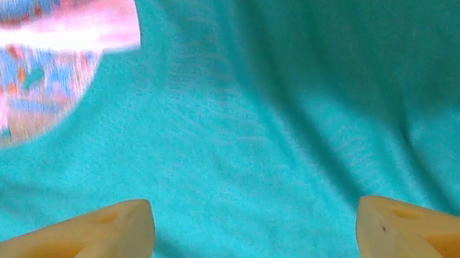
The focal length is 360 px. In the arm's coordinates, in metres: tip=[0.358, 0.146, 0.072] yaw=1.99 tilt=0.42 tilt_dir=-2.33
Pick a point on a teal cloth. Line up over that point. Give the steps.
Teal cloth: at (342, 6)
Going straight down, the gripper lands at: (276, 155)
Offset right in the image ≈ 0.027 m
Offset up in the image ≈ 0.060 m
Image right, in the arm's axes = (cos(yaw), sin(yaw)) = (cos(1.99), sin(1.99)) = (-0.407, 0.913)
Image up, in the arm's axes = (-sin(yaw), cos(yaw)) = (-0.913, -0.407)
Move = offset right × image right + offset up × image up = 0.027 × (-0.407, 0.913) + 0.060 × (-0.913, -0.407) = (-0.066, 0.000) m
Goal = tip + move = (0.358, 0.146) + (-0.066, 0.000) = (0.292, 0.146) m
Length of the move = √((-0.066)² + 0.000²) = 0.066 m
Already lined up (within 0.02 m)? 0.066 ≥ 0.02, so no
